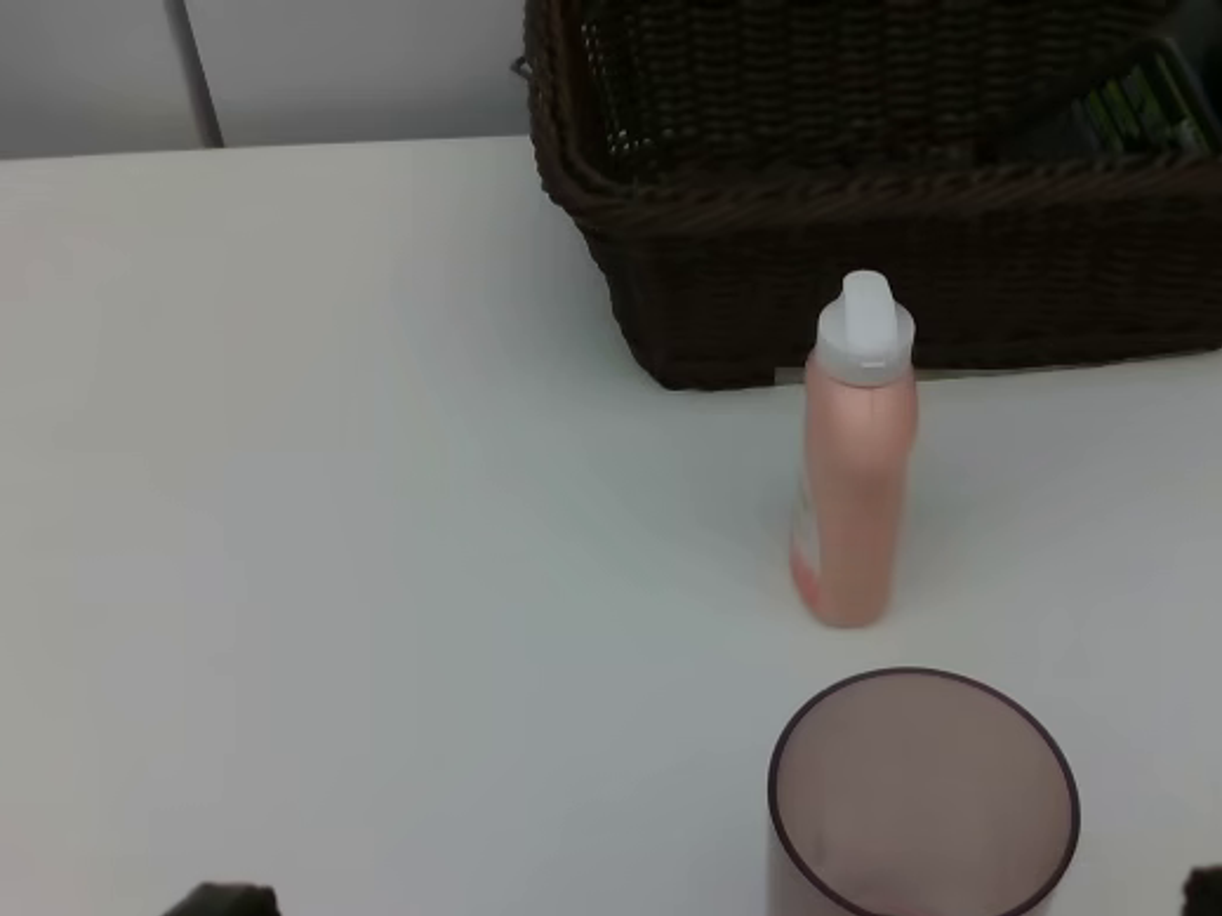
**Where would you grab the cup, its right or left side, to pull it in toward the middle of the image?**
left

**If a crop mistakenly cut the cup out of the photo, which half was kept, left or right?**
left

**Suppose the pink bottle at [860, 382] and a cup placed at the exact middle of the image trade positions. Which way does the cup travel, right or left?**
right

